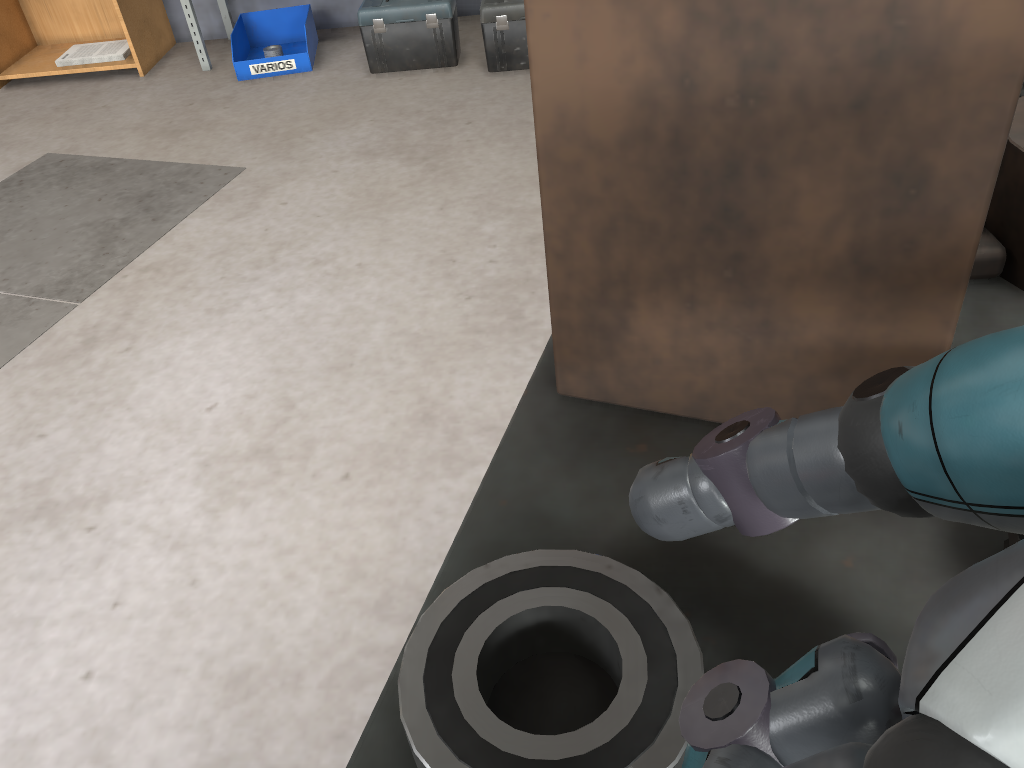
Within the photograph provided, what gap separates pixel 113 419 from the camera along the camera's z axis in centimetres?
190.0

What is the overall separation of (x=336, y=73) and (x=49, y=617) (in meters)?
2.57

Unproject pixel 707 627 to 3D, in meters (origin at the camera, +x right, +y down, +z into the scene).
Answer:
(0.052, 0.065, 0.233)

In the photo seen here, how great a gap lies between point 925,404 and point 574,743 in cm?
10.2

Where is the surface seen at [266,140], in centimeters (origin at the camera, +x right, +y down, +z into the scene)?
(-84.5, -83.8, 301.8)

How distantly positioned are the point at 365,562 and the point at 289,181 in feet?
5.27

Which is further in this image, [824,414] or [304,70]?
[304,70]

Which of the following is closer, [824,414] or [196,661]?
[824,414]

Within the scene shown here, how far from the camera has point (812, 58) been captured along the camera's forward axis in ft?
0.69

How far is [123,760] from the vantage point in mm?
1277

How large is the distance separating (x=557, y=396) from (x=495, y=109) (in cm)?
288.4

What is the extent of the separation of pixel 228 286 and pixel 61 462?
0.66 meters

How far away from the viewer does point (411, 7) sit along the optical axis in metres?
3.27

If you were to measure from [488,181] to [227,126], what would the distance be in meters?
1.14

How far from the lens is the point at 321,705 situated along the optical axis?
131.5 cm

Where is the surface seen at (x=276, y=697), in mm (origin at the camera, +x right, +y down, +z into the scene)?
(-358, 476, 1333)

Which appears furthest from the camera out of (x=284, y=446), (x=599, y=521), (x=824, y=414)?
(x=284, y=446)

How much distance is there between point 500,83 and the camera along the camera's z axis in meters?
3.22

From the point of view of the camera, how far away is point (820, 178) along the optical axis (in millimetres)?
228

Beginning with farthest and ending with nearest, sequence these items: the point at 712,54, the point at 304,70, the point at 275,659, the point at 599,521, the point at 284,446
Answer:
the point at 304,70, the point at 284,446, the point at 275,659, the point at 599,521, the point at 712,54

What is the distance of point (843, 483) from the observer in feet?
0.60

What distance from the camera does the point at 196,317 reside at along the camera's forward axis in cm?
218.6
